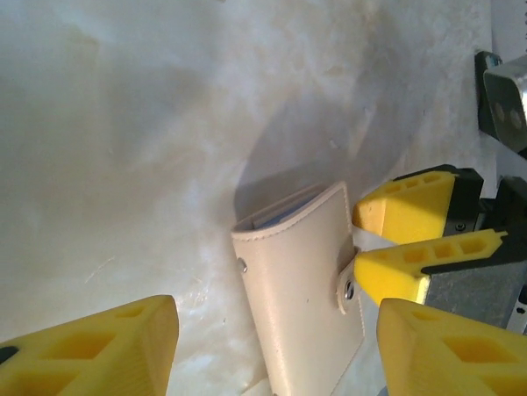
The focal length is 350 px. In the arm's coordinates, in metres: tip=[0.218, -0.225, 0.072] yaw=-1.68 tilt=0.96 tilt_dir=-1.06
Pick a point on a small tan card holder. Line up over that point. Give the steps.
Small tan card holder: pixel (295, 250)
Going straight down, the gripper lands at: (161, 281)
Error right in the picture: about 0.050 m
Error up in the picture: about 0.009 m
Picture right, in the arm's axes = (cos(yaw), sin(yaw)) = (cos(-1.68), sin(-1.68)) = (-0.109, -0.994)
Picture up, in the arm's axes = (-sin(yaw), cos(yaw)) = (0.994, -0.109)
Move = error right * picture right + error up * picture up = 0.050 * (-0.109, -0.994) + 0.009 * (0.994, -0.109) = (0.003, -0.051) m
Goal = tip + move = (0.218, -0.225) + (0.003, -0.051) = (0.221, -0.276) m
Length of the move = sqrt(0.003^2 + (-0.051)^2) = 0.051 m
Lined up before the move (within 0.02 m)? 0.051 >= 0.02, so no
